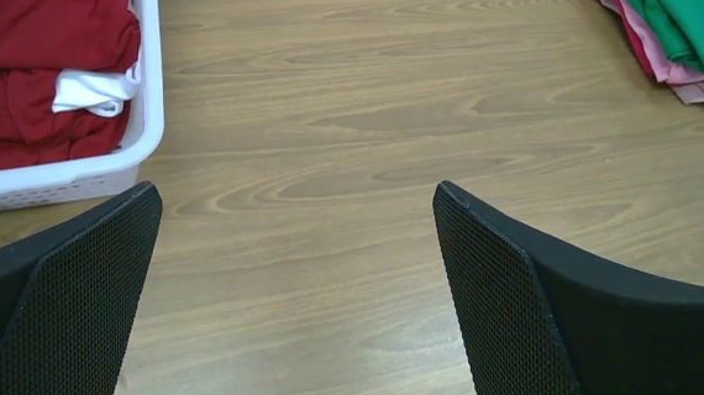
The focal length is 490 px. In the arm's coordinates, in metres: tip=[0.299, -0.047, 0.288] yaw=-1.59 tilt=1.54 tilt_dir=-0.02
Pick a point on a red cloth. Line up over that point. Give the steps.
Red cloth: at (41, 11)
Where the gripper would land: (264, 379)
Offset right in the picture ≈ -0.210 m
Offset up in the picture ≈ 0.253 m
Picture right, in the arm's axes = (cos(yaw), sin(yaw)) = (cos(-1.59), sin(-1.59)) = (-0.019, -1.000)
Picture up, in the arm's axes = (-sin(yaw), cos(yaw)) = (1.000, -0.019)
Move = offset right × picture right + offset up × picture up = -0.210 × (-0.019, -1.000) + 0.253 × (1.000, -0.019) = (0.257, 0.205) m
Goal = tip + move = (0.299, -0.047) + (0.257, 0.205) = (0.556, 0.158) m
Distance to move = √(0.257² + 0.205²) = 0.329 m
Lined up before the move (within 0.02 m)? 0.329 ≥ 0.02, so no
